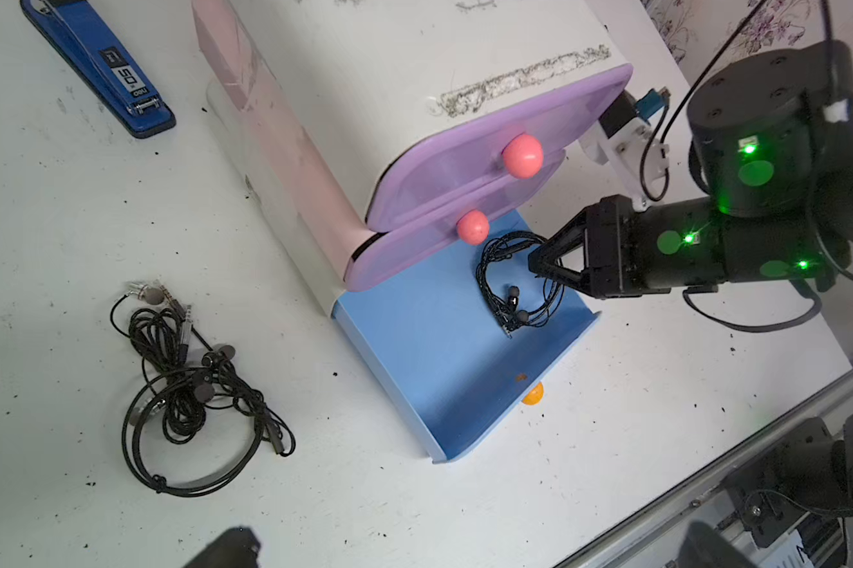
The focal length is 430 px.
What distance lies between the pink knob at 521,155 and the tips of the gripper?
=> 191 millimetres
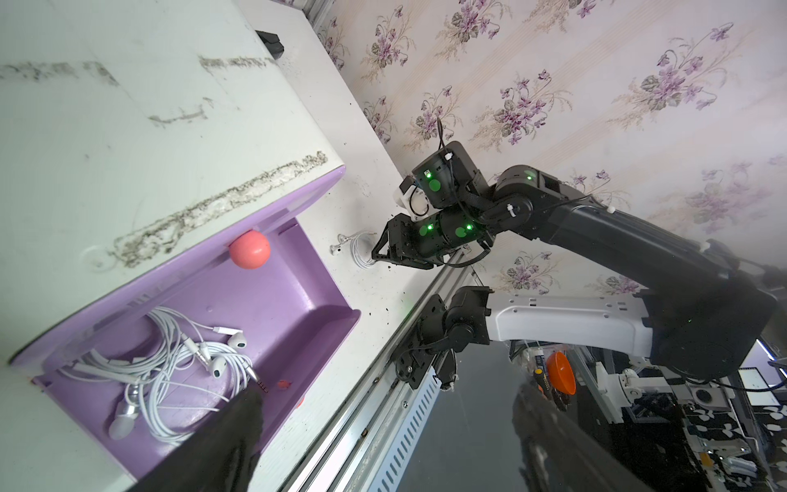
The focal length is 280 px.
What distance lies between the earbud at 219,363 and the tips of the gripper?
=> 202 millimetres
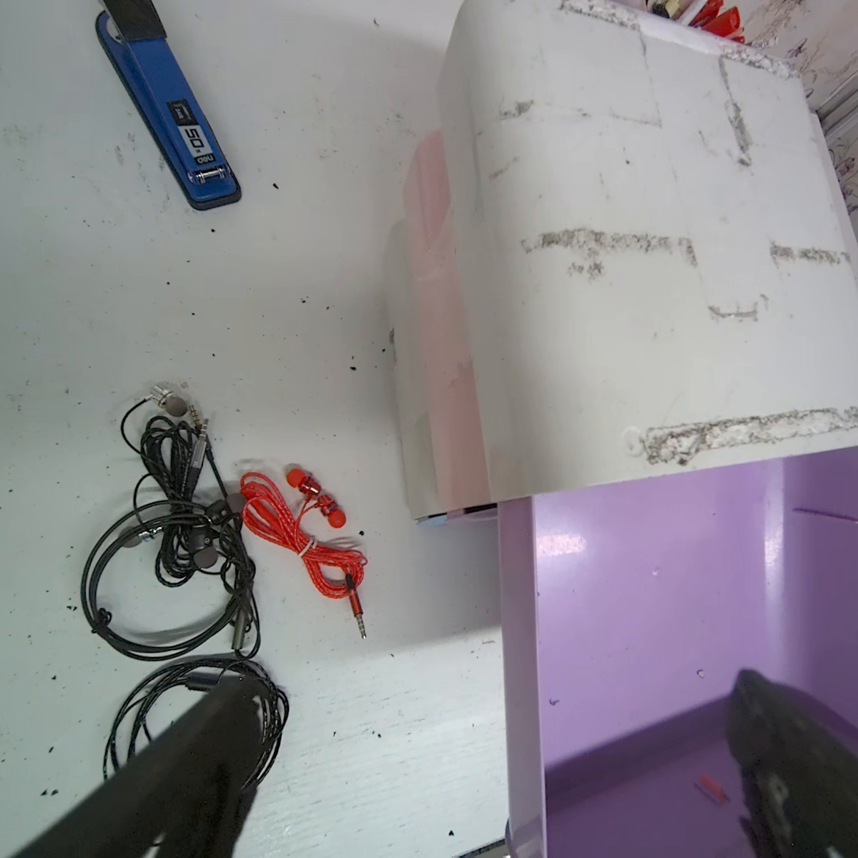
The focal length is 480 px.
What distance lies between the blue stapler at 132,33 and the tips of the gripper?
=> 427 millimetres
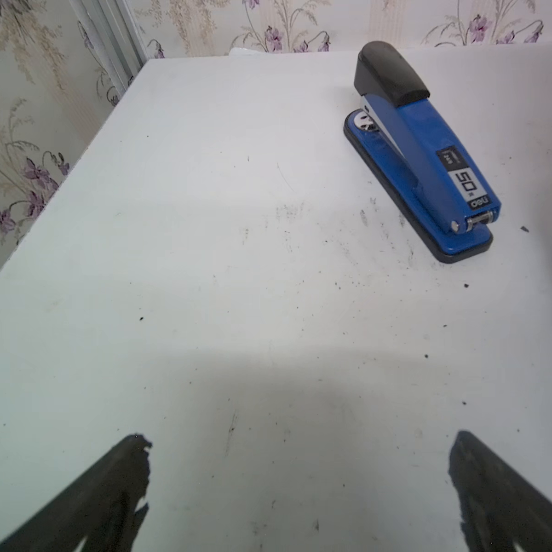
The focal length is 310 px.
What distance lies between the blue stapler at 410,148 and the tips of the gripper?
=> 170 millimetres
